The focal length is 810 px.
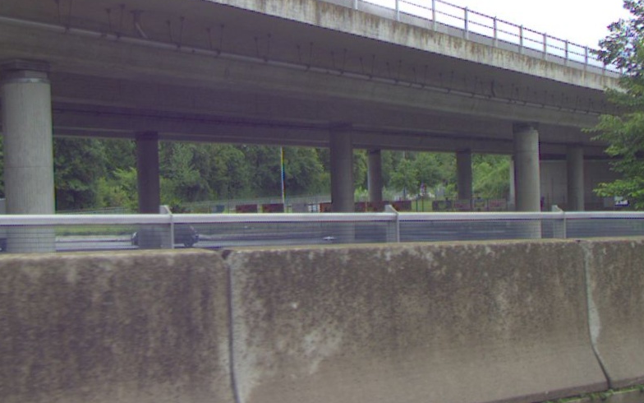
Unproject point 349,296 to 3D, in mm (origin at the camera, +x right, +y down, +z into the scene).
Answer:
(141, 524, 4738)

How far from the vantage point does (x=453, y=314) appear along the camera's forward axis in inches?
208

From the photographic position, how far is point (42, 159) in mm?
18800

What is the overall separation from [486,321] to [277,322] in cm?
168

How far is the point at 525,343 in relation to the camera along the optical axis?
5.67 metres

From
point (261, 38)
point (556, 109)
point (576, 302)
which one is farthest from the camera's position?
point (556, 109)

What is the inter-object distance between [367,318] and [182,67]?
18776 mm

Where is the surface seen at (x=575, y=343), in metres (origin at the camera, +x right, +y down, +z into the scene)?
(1.73, 0.95, 5.98)

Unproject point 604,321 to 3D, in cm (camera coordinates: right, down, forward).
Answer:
(200, 83, 624)

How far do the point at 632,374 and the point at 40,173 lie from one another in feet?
51.1

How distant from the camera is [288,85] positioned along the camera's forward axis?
26.8 meters

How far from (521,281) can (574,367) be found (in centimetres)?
68

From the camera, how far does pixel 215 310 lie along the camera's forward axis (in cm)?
419

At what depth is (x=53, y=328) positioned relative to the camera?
357 cm

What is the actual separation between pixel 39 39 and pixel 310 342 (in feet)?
52.7

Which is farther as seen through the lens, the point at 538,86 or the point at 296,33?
the point at 538,86

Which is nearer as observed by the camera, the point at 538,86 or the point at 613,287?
the point at 613,287

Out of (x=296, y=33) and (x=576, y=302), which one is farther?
(x=296, y=33)

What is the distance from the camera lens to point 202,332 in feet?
13.6

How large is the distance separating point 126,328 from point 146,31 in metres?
18.4

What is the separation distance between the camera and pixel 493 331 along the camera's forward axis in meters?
5.52

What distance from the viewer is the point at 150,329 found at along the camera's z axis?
154 inches

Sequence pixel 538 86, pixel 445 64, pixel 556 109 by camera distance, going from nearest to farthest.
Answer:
1. pixel 445 64
2. pixel 538 86
3. pixel 556 109
